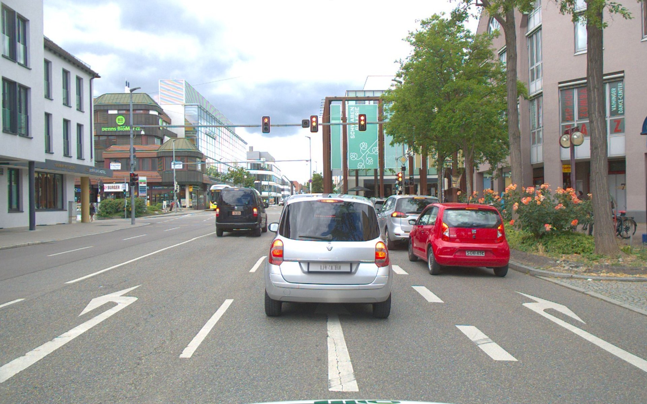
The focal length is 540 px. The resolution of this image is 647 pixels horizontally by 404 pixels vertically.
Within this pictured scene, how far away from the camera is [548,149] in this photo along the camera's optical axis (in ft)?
98.0

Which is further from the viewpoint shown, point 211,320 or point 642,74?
point 642,74

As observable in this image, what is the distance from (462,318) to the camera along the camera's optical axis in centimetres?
705

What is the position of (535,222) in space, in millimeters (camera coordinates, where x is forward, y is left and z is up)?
(14603, -5546, -612)

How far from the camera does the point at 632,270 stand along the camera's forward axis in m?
10.7

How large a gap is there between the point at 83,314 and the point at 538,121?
2993cm

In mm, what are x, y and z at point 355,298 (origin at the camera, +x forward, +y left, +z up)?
(6660, -326, -1162)

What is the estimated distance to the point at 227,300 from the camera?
8104 millimetres

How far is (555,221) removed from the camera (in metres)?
14.6

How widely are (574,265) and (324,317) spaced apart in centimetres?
700

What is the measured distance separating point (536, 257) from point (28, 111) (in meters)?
24.6

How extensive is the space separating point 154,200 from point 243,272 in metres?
68.7

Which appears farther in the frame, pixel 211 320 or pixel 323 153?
pixel 323 153

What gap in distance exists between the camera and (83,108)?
127 ft

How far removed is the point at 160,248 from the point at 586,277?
11.8m

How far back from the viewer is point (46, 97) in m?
28.1

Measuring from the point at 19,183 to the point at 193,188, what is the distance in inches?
1682

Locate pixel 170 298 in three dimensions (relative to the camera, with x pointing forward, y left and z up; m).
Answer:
(8.21, 2.39, -1.44)

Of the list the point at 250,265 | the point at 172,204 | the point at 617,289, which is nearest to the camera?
the point at 617,289

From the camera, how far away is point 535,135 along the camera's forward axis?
106 feet

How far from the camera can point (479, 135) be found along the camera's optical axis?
25466 mm

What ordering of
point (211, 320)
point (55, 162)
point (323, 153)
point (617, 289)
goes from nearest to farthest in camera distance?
point (211, 320) → point (617, 289) → point (55, 162) → point (323, 153)

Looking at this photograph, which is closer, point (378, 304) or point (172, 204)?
point (378, 304)
